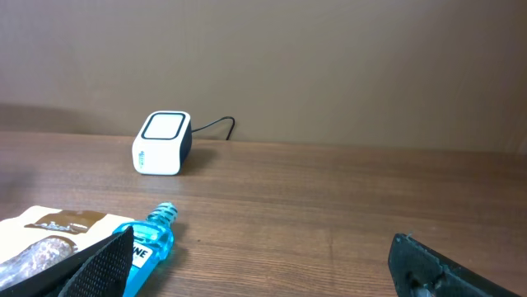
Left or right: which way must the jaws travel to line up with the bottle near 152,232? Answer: left
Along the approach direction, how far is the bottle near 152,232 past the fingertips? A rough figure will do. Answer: 17cm
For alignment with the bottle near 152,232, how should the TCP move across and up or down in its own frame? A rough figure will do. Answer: left 13cm, then down 14cm
